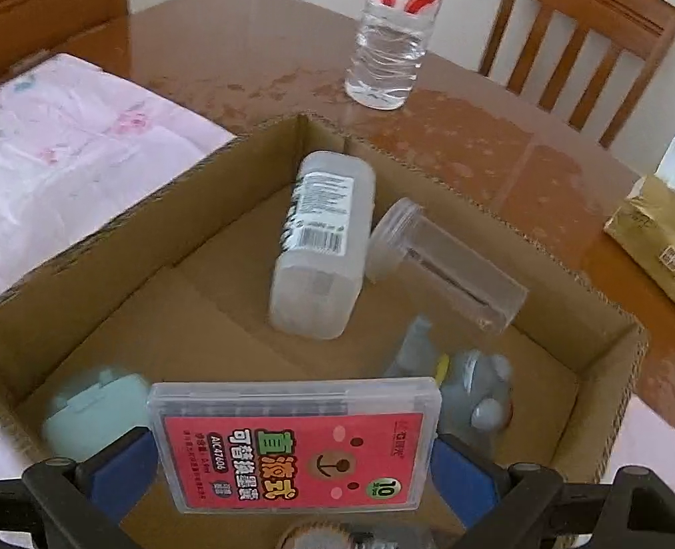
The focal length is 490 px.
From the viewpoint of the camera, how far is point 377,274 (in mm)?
291

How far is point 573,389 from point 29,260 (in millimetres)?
356

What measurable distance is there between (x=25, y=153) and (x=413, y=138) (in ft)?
1.08

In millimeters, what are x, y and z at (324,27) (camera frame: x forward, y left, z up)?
(540, 10, 295)

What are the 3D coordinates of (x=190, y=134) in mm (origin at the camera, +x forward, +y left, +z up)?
(370, 113, 112)

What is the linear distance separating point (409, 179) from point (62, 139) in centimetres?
27.7

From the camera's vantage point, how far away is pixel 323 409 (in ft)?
0.41

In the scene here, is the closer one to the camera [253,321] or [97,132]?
[253,321]

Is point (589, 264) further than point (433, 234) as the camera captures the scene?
Yes

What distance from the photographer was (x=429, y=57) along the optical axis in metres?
0.53

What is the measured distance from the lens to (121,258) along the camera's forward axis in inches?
9.34

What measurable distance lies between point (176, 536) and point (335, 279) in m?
0.14

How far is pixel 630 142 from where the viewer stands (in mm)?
1014

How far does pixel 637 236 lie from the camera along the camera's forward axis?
372mm

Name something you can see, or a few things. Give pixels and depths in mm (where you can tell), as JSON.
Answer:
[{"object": "light-blue round case", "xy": [93, 409], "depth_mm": 199}, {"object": "open cardboard box", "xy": [86, 259], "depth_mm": 215}, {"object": "white bottle", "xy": [323, 242], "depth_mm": 227}, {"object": "grey toy", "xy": [479, 393], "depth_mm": 220}, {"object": "clear tube", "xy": [446, 266]}, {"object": "red label", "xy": [296, 443], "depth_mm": 128}]

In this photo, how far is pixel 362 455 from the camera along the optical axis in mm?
131

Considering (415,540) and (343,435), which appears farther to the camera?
(415,540)

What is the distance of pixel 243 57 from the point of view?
469mm
